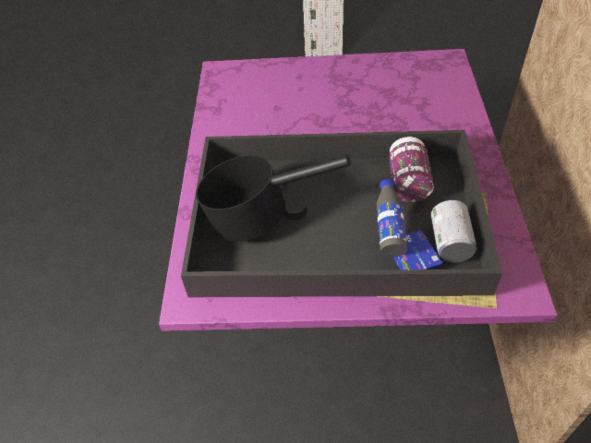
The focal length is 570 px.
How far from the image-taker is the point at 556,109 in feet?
4.931

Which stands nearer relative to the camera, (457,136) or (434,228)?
(434,228)

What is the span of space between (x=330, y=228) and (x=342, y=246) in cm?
5.6

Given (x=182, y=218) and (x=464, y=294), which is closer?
(x=464, y=294)

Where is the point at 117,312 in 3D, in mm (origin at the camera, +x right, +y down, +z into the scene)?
(-702, 359, 2242)

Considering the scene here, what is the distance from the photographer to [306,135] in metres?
1.334

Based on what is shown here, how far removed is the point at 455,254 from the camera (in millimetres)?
1144

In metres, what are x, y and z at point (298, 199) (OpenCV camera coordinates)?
(0.007, -0.048, 1.267)

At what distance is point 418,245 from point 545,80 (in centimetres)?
72.1

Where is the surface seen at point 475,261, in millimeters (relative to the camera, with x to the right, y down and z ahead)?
(363, 81, 1169)

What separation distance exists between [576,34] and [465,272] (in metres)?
0.714

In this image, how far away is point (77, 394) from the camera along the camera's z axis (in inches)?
79.76

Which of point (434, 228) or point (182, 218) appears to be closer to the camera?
point (434, 228)

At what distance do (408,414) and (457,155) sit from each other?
99.2 cm

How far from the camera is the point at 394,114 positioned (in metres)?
1.484

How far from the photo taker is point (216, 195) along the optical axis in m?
1.270

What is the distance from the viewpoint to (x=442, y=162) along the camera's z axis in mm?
1357

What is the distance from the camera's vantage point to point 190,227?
45.92 inches

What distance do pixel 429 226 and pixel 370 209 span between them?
0.432 feet

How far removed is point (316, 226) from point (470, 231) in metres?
0.318

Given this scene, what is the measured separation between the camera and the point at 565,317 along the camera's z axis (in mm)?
1490
